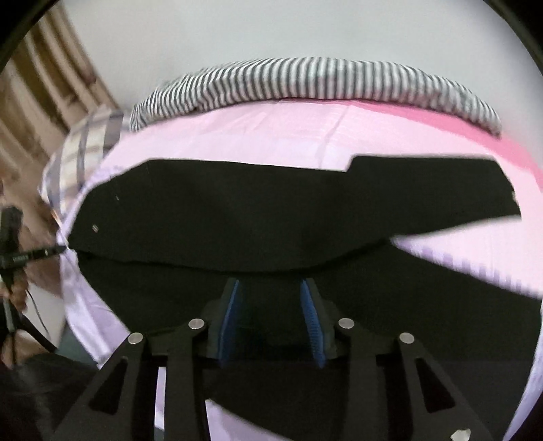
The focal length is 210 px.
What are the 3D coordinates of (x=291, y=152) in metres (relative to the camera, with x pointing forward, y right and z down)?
(0.271, 0.028, -0.105)

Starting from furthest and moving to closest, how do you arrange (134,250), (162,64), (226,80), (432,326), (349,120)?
(162,64) > (226,80) > (349,120) > (134,250) > (432,326)

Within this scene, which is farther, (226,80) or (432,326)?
(226,80)

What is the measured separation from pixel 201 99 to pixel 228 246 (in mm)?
386

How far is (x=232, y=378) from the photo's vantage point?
0.140 metres

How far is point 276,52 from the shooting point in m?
0.388

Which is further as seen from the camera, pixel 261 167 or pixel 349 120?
pixel 349 120

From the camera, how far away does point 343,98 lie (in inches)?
12.47

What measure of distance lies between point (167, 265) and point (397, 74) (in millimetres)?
465

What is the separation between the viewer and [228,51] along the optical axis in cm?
42.1

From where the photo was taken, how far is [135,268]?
223 mm

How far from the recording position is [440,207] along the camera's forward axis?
0.168m

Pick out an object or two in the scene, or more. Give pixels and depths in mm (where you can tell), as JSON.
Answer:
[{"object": "checked pillow", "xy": [85, 146]}, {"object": "striped cloth", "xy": [305, 81], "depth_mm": 308}]

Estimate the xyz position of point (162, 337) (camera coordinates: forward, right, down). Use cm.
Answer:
(6.9, -4.4, 4.4)

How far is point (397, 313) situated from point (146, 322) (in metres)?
0.245

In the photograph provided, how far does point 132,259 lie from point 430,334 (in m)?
0.333

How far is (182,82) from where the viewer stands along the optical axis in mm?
398

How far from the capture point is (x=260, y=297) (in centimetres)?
16.9
